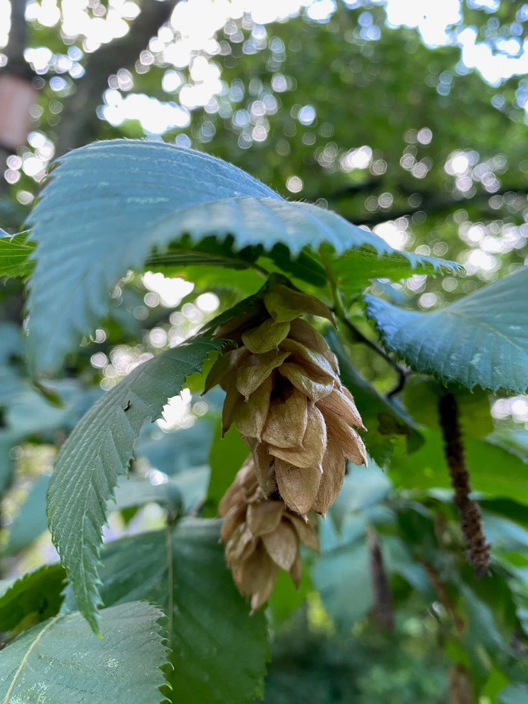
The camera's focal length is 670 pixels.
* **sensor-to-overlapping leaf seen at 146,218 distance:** 4.0in
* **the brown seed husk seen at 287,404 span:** 1.8in
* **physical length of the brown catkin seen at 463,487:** 1.9in
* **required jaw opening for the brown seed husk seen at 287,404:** 1.0in
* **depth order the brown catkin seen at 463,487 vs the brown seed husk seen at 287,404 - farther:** the brown catkin
